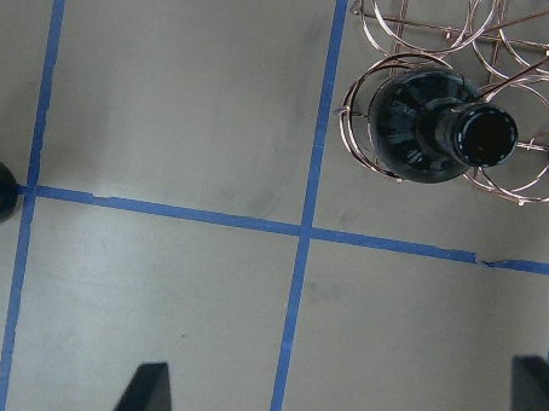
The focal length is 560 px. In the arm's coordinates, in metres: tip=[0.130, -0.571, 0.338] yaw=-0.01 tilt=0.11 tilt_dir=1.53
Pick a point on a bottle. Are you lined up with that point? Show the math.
Bottle: pixel (433, 131)
Where the gripper would land: (309, 236)
Gap right in the image ≈ 0.061 m
Gap up in the image ≈ 0.078 m
Image right, in the arm's axes = (cos(yaw), sin(yaw)) = (cos(-0.01), sin(-0.01)) = (1.000, -0.010)
Image up, in the arm's axes = (-sin(yaw), cos(yaw)) = (0.010, 1.000)
Move = gap right × image right + gap up × image up = 0.061 × (1.000, -0.010) + 0.078 × (0.010, 1.000) = (0.062, 0.077) m
New position = tip + move = (0.130, -0.571) + (0.062, 0.077) = (0.192, -0.494) m
Distance to move = √(0.062² + 0.077²) = 0.099 m
Lined up (within 0.02 m)? 0.099 ≥ 0.02, so no
